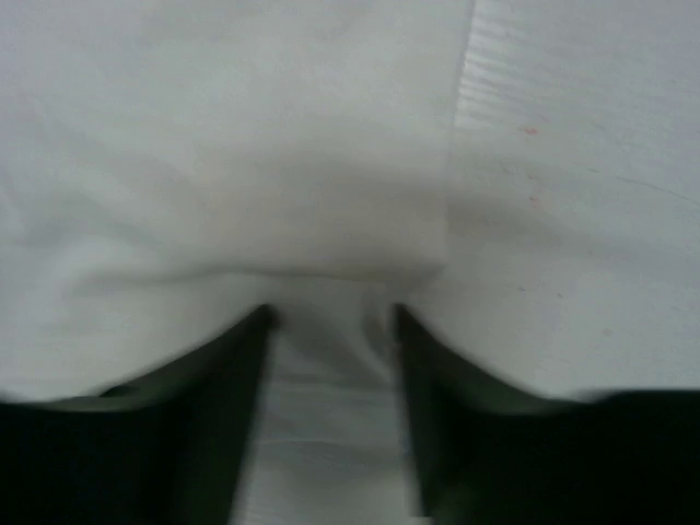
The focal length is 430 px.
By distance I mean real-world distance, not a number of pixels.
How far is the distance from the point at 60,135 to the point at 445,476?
0.460 feet

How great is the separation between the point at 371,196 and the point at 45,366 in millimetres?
130

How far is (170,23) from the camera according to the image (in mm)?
119

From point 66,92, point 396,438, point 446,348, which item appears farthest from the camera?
point 396,438

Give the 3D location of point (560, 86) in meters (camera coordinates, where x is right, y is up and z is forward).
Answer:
(0.062, 0.054, 0.126)

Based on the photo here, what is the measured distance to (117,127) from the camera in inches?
5.03

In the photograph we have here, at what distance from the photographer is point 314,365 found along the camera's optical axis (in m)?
0.15

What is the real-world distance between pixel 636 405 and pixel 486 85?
114 millimetres

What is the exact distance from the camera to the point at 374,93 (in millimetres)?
126

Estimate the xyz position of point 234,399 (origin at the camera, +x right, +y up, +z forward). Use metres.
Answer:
(-0.027, -0.030, 0.098)

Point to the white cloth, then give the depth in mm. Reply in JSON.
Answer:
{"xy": [219, 164], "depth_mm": 131}

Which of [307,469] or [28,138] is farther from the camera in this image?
[307,469]

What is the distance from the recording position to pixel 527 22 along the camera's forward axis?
12.1cm

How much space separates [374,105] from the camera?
0.13 meters

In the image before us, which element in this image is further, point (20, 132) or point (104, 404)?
point (20, 132)

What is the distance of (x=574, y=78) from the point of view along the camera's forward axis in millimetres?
125

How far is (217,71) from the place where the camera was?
123mm

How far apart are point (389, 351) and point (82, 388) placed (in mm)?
112
